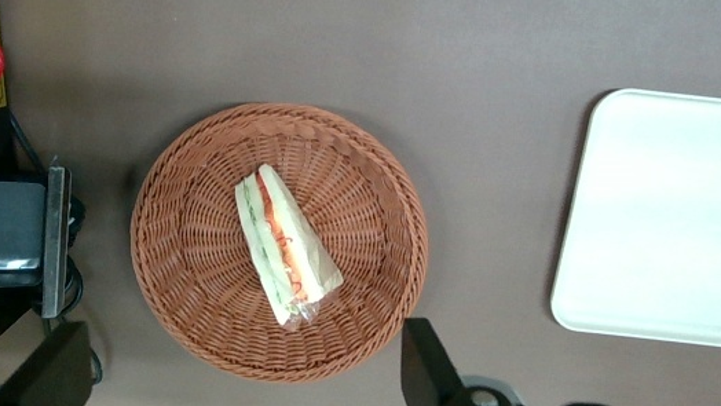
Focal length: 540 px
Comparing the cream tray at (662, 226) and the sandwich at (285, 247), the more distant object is the cream tray.
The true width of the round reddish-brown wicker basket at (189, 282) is 29.1 cm.
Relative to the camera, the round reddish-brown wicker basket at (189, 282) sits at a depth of 57.5 cm.
